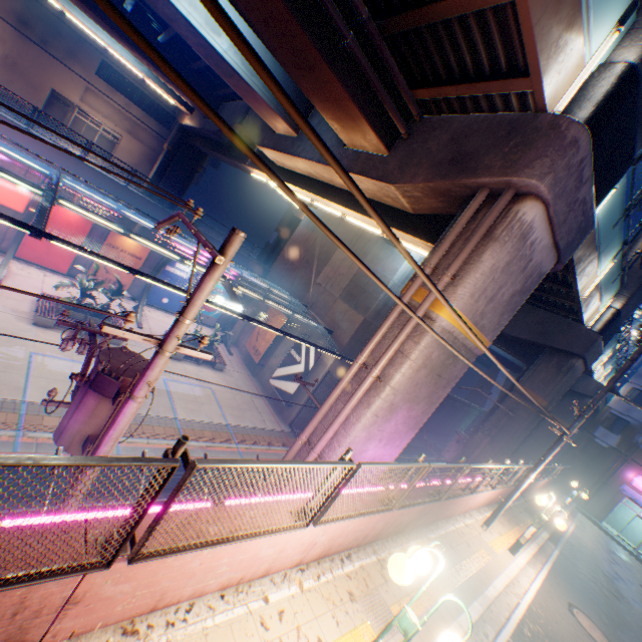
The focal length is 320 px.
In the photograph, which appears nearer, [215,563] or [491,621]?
[215,563]

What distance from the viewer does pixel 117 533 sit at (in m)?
2.86

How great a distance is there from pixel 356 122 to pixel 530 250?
5.52 metres

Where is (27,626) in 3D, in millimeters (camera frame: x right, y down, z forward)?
(-2390, 2489, 2615)

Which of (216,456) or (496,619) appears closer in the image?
(496,619)

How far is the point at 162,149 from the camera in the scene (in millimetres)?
37812

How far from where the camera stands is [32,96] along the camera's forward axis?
30266mm

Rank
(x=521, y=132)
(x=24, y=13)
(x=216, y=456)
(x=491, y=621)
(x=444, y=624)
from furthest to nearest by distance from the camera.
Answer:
(x=24, y=13) → (x=216, y=456) → (x=491, y=621) → (x=521, y=132) → (x=444, y=624)

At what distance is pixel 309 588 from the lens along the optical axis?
4.99m

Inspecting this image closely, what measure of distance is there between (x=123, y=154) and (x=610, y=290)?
147 ft

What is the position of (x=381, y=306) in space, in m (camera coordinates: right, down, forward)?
(4.00, -0.96, 21.16)

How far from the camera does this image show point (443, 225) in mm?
8891

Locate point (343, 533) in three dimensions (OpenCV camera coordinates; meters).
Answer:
(0.39, 3.69, 5.58)

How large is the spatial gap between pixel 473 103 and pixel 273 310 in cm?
1987

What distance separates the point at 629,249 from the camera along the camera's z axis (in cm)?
1731

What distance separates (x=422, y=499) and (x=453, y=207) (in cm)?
716

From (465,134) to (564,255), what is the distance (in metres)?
4.15

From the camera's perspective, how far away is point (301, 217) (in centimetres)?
3544

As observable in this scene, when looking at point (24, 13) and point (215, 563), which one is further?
point (24, 13)

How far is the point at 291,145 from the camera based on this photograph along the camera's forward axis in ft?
42.4

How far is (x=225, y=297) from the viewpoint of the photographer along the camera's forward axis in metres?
28.0

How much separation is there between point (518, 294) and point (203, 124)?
2270 cm

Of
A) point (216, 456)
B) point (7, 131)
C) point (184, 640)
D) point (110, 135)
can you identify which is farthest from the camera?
point (110, 135)
